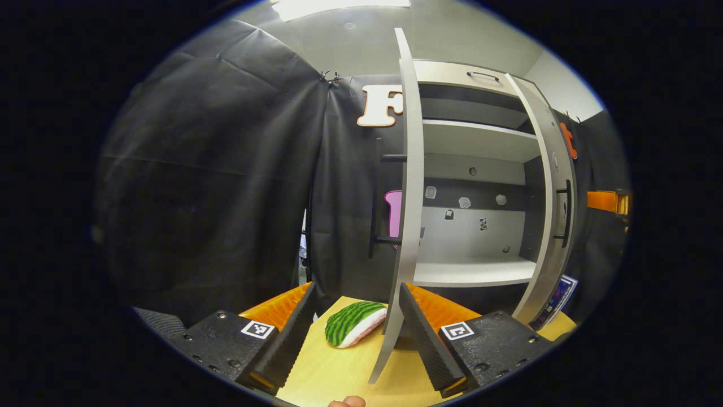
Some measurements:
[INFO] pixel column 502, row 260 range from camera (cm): 47.6
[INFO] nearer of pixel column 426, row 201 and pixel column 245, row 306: pixel column 245, row 306
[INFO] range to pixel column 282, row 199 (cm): 59.3
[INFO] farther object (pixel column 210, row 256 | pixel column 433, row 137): pixel column 433, row 137
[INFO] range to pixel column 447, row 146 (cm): 54.0
